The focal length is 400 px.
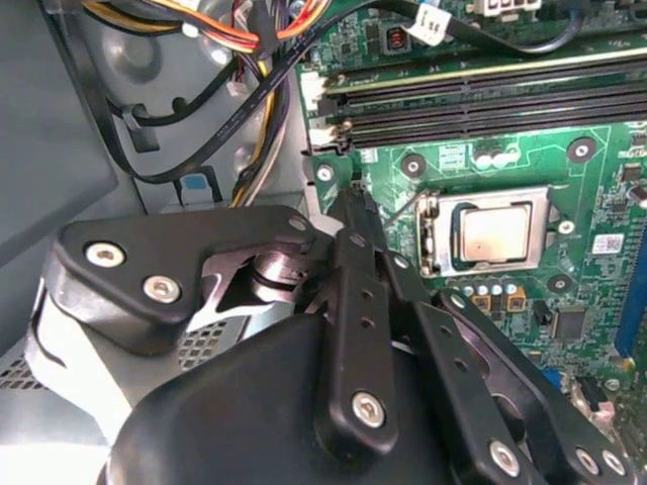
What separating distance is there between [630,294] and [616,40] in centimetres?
13.6

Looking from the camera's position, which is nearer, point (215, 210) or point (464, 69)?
point (215, 210)

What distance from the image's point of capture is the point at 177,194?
23.3 centimetres

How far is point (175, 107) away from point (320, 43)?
0.278ft

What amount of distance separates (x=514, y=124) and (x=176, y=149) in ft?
0.561

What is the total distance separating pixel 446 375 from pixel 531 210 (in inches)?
5.67

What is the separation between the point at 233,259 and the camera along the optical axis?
3.74 inches

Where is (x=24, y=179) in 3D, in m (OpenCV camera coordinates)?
(-0.122, -0.025, 0.163)

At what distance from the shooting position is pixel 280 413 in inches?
2.53

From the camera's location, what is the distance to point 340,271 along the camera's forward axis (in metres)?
0.099

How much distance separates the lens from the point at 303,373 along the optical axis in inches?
2.91

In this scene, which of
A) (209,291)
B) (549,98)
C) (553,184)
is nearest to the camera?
(209,291)

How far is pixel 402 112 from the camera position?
17.9 centimetres

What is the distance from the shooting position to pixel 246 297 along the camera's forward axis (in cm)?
10.9

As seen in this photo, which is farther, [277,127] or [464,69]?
[277,127]

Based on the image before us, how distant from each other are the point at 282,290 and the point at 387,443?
0.195ft

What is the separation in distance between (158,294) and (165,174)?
0.397 feet

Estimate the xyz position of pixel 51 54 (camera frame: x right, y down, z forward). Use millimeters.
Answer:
(-124, -85, 181)

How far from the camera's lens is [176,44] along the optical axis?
0.635 feet

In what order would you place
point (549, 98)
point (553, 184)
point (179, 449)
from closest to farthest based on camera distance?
point (179, 449)
point (549, 98)
point (553, 184)

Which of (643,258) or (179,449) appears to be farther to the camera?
(643,258)

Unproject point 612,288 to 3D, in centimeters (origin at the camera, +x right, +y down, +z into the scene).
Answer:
(15.7, 2.6, 21.4)

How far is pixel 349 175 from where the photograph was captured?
0.666ft
